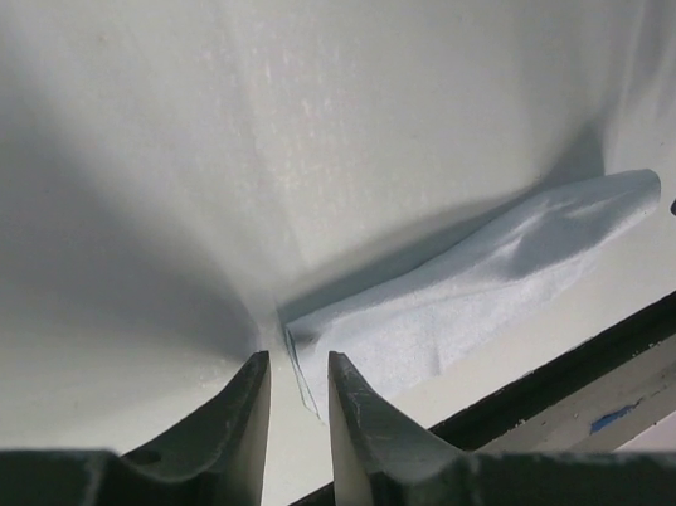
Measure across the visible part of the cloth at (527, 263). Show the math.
Real size ≈ 14.4 cm
Endpoints: (299, 382), (659, 195)
Apparent size = √((659 - 299)² + (382 - 195)²) = 406 px
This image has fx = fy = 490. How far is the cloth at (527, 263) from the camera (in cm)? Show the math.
Depth = focal length × real size / apparent size = 490 × 14.4 / 406 = 17.4 cm
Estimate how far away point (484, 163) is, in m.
0.152
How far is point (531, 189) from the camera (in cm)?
16.9
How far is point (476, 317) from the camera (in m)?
0.194
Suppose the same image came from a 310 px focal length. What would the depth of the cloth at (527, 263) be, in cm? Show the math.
Depth = focal length × real size / apparent size = 310 × 14.4 / 406 = 11.0 cm
